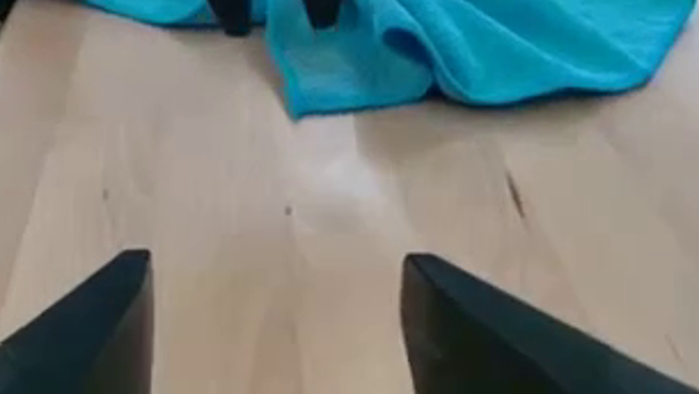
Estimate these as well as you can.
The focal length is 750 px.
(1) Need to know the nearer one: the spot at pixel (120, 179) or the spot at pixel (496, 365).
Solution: spot at pixel (496, 365)
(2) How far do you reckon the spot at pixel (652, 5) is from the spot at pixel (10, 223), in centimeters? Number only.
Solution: 36.8
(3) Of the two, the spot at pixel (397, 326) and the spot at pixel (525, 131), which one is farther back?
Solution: spot at pixel (525, 131)
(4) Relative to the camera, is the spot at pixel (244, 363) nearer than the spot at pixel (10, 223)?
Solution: yes
